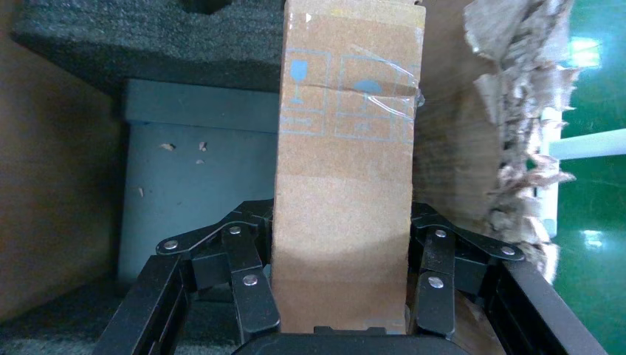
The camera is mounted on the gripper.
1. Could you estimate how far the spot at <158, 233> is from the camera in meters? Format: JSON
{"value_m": 0.314}
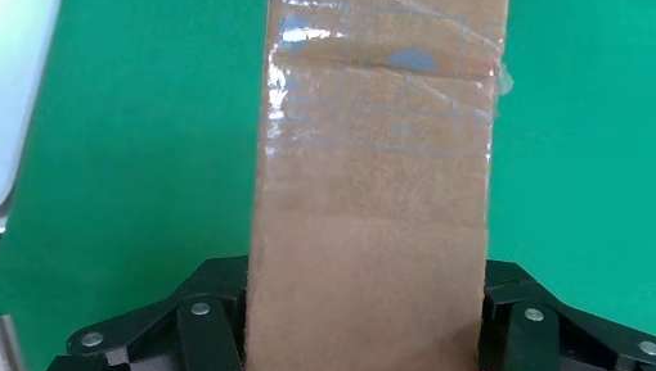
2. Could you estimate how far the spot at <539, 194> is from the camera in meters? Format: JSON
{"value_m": 0.387}
